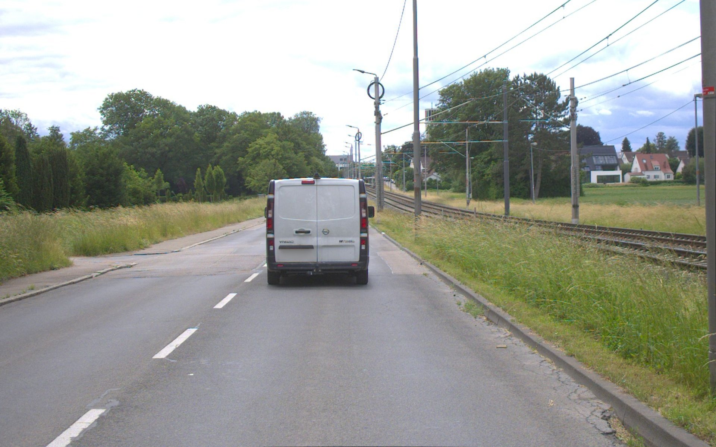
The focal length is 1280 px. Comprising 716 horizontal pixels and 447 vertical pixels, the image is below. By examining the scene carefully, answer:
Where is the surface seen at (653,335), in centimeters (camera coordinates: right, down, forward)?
(260, 101, 1114)

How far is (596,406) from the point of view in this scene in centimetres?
962

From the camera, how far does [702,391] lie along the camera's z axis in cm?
932

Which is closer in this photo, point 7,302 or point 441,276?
point 7,302

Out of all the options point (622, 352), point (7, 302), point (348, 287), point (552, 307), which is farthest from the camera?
point (348, 287)

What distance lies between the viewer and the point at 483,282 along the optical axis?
22.1 m

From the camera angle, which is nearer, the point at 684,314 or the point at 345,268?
the point at 684,314

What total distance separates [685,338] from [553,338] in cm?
312

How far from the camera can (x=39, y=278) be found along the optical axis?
27342 millimetres

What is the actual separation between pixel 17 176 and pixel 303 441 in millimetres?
52254

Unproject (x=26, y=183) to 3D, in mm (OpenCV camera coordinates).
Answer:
(-15071, -1595, 58485)

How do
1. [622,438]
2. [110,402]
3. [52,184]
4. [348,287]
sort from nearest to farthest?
1. [622,438]
2. [110,402]
3. [348,287]
4. [52,184]

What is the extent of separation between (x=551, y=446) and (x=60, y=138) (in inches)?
2510

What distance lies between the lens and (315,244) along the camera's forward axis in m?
21.9

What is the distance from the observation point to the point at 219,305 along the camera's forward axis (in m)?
19.1

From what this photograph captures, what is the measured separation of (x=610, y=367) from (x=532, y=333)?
11.1 feet

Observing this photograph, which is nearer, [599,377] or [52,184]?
[599,377]

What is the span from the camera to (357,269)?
21.9 meters

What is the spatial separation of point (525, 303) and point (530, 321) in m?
2.28

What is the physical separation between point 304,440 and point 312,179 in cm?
1413

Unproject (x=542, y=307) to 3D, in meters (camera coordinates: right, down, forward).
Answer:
(2.33, 1.09, 15.86)

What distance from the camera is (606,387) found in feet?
32.9

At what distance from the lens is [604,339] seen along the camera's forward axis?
12.9 metres
